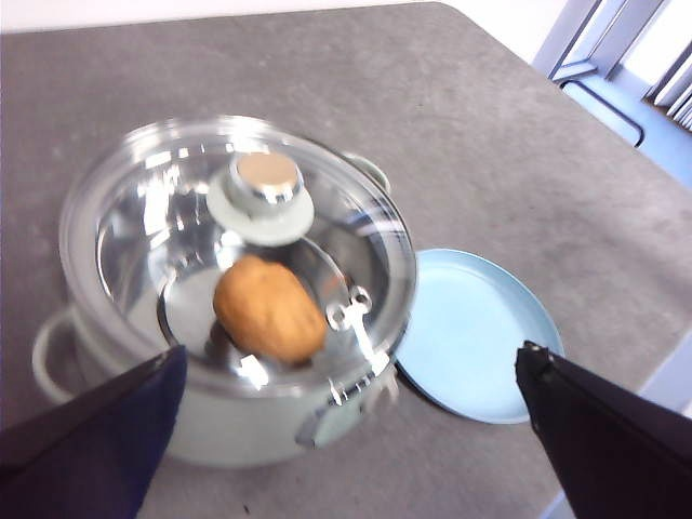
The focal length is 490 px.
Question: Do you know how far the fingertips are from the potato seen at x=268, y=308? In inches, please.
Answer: 9.1 inches

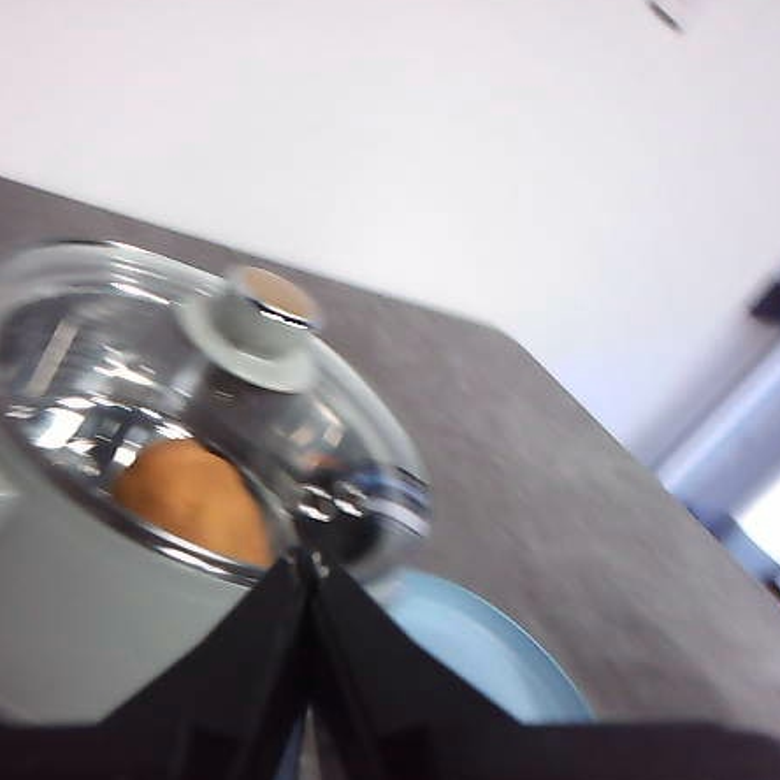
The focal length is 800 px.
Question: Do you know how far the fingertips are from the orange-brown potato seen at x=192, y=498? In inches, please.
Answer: 9.1 inches

